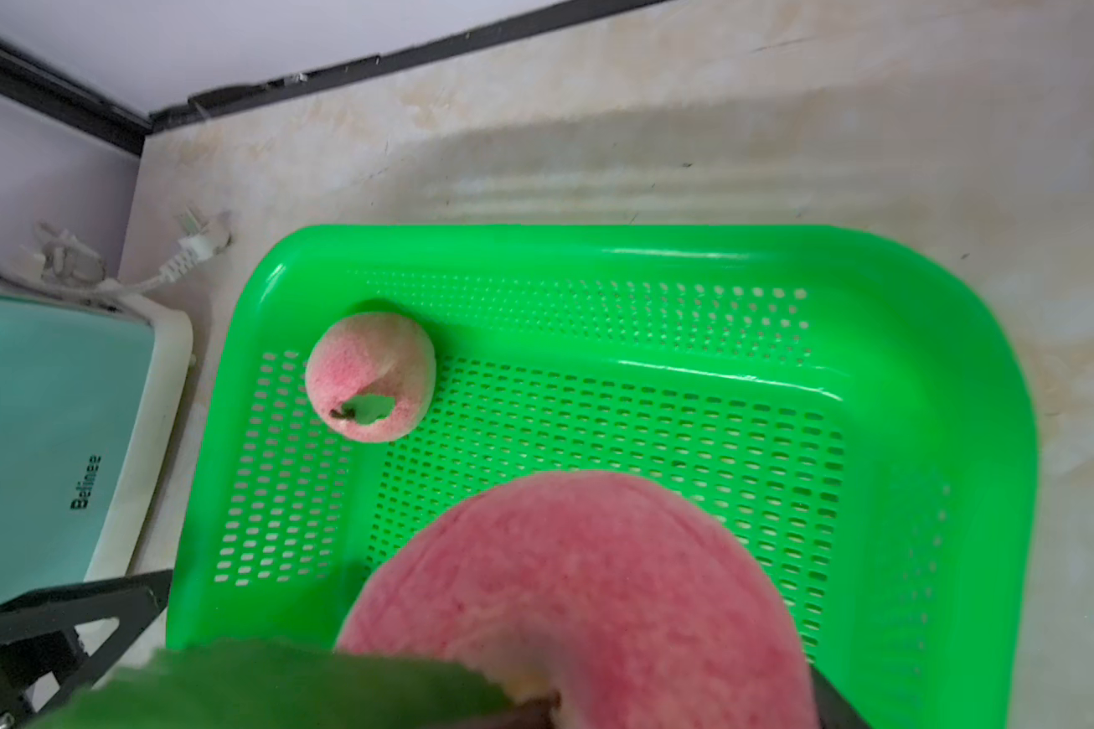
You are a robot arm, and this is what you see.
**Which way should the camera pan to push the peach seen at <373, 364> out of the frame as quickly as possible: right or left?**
Right.

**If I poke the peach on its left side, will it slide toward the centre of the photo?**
Yes.

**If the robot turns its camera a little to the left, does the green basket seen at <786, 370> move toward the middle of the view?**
No.

